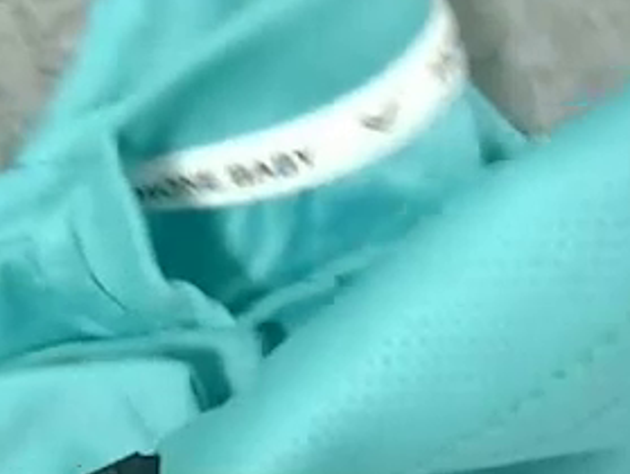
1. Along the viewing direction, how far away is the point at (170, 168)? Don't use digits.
one hundred fifty millimetres
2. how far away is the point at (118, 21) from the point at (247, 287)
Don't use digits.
forty-four millimetres
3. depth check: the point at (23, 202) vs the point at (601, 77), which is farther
the point at (601, 77)
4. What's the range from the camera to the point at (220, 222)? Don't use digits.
one hundred fifty-four millimetres
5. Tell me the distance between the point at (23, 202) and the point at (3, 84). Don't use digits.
twenty-five millimetres
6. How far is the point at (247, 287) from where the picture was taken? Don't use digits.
one hundred fifty-six millimetres
